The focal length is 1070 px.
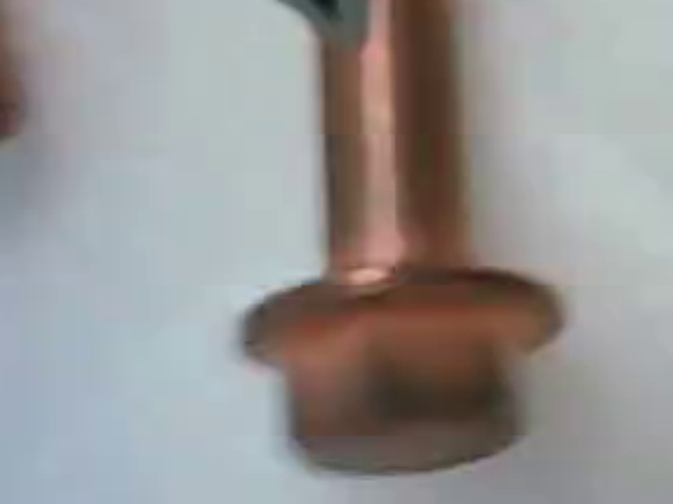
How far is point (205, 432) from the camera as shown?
0.15 metres

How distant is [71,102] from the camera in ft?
0.46

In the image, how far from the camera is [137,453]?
0.15 metres

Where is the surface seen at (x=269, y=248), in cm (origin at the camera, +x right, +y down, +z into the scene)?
(-0.9, -0.1, 14.8)

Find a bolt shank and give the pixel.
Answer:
(389,149)

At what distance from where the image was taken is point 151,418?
152 mm

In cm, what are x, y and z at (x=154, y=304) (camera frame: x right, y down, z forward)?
(-2.4, 0.7, 14.8)

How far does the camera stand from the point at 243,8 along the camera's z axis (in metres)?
0.14

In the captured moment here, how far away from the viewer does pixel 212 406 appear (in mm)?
153

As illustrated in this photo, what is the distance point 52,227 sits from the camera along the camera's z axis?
14.4cm

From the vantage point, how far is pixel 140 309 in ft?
0.48
